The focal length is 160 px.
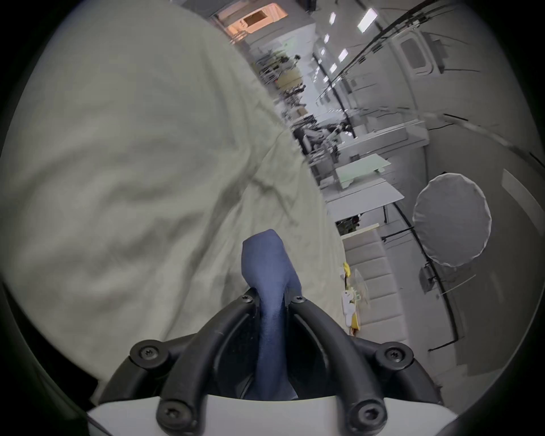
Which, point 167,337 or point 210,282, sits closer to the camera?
point 167,337

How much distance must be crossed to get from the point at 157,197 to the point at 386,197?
134.40 inches

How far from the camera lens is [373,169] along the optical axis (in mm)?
3462

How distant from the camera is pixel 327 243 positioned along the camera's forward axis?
72.1 centimetres

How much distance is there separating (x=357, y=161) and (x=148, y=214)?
5.066 meters

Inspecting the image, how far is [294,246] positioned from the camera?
0.354 m

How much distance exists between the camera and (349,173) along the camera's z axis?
3.856m

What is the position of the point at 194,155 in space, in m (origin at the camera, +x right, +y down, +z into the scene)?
(-0.089, -0.073, 0.162)

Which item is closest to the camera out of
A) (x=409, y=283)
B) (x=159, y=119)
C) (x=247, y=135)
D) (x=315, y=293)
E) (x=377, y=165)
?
(x=159, y=119)

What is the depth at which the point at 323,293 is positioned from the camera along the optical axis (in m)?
0.451

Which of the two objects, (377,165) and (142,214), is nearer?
(142,214)

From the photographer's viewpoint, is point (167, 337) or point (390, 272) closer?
point (167, 337)

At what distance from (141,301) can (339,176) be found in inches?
175.63

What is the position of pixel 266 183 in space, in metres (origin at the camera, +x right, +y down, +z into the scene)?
(-0.012, -0.070, 0.318)

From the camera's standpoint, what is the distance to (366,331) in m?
0.712

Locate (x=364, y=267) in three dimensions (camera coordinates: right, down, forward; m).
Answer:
(0.682, 0.366, 1.051)

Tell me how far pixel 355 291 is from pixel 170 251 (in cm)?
101.9

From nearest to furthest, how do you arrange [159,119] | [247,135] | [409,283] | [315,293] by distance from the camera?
[159,119]
[247,135]
[315,293]
[409,283]

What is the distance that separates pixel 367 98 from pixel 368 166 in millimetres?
4631

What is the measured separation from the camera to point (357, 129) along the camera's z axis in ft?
19.592

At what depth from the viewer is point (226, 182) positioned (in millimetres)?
203

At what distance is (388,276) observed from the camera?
0.887 meters

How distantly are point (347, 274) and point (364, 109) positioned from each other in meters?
7.834
